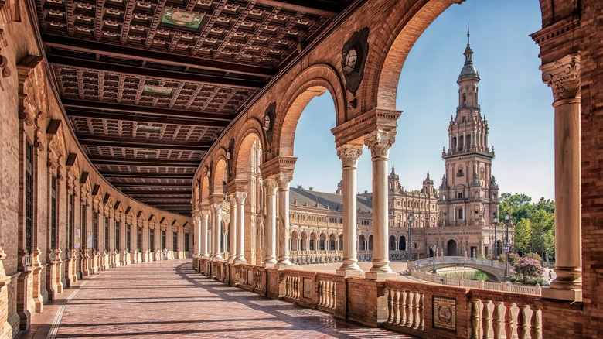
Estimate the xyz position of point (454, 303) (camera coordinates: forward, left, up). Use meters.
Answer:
(8.66, -2.41, -2.11)

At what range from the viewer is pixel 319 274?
13.4m

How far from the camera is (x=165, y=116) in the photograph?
22.2 m

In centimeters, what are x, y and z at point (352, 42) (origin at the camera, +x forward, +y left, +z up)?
(1185, -111, 272)

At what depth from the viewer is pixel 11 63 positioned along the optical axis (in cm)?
921

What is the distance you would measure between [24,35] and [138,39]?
3.72 metres

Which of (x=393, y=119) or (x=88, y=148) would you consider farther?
(x=88, y=148)

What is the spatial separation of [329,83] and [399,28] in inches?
128

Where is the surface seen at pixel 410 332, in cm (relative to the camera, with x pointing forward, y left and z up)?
(967, -192, -286)

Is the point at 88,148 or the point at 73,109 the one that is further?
the point at 88,148

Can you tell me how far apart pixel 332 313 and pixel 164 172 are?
26285 mm

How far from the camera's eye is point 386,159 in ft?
36.9

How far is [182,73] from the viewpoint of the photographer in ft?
54.3

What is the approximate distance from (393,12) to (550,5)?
3.84 meters

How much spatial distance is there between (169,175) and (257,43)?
24.6 meters

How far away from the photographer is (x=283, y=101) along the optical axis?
53.3ft

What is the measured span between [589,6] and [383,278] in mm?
6118

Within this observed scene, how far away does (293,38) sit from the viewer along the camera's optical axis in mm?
14164

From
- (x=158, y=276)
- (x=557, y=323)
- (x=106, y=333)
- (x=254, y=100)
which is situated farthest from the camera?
(x=158, y=276)

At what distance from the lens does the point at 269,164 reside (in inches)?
680

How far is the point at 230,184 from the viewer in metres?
22.3

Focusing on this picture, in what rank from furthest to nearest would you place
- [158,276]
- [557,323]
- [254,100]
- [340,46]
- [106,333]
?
[158,276]
[254,100]
[340,46]
[106,333]
[557,323]

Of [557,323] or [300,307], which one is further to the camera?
[300,307]
